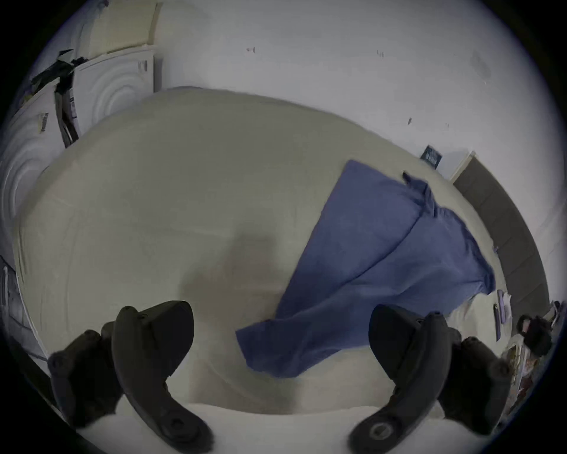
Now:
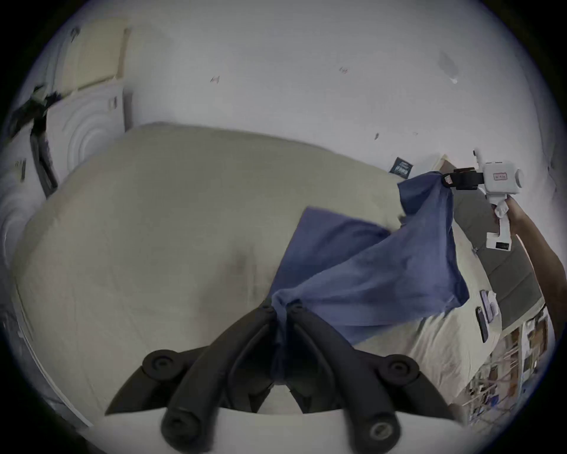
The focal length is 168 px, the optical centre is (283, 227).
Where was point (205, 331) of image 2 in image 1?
[235, 261]
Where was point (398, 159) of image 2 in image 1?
[428, 147]
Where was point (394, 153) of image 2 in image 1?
[425, 140]
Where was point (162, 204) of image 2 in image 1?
[197, 141]
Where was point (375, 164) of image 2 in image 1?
[405, 148]
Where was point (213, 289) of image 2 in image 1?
[251, 215]
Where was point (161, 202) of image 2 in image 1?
[195, 139]
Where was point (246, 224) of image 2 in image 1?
[288, 164]
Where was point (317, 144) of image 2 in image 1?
[351, 120]
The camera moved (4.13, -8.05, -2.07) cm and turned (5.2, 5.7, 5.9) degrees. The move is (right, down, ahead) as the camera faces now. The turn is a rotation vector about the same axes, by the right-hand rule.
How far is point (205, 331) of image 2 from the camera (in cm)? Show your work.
Match in image 1: (235, 261)
Lens distortion: too large to triangulate
Estimated depth ≈ 17.8 cm
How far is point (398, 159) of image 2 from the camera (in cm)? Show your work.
Match in image 1: (428, 147)
Lens distortion: too large to triangulate
Estimated depth ≈ 89.5 cm
